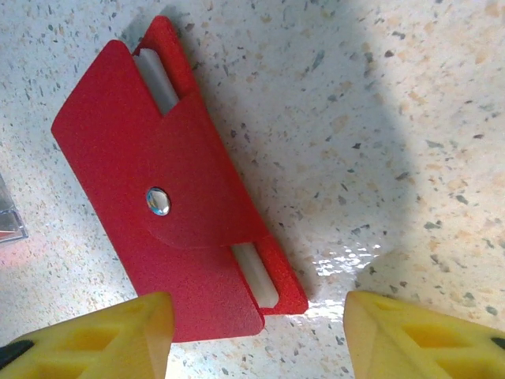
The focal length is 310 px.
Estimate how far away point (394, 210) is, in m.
0.079
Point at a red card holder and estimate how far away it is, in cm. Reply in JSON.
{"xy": [123, 149], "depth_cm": 11.1}
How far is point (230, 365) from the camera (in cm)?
13.8
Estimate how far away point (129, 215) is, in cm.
12.2
